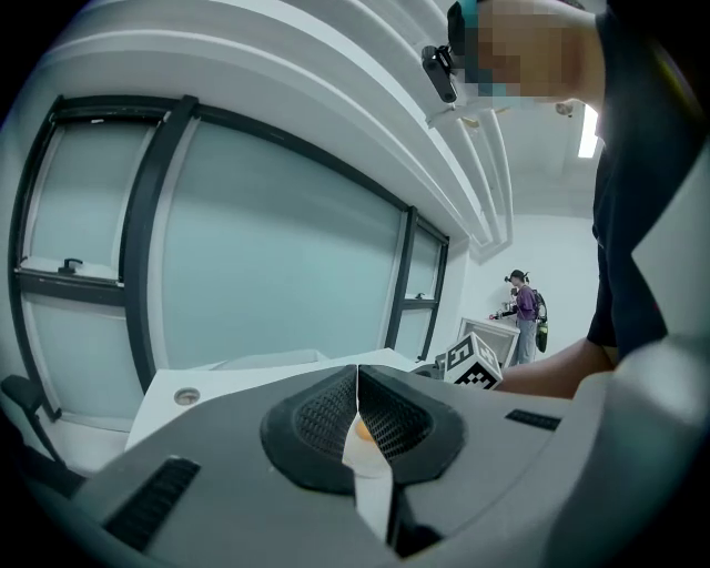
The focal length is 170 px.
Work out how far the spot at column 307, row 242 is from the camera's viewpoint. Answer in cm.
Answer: 94.5
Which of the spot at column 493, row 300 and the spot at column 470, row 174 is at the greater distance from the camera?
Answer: spot at column 493, row 300
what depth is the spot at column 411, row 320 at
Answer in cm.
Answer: 183.9
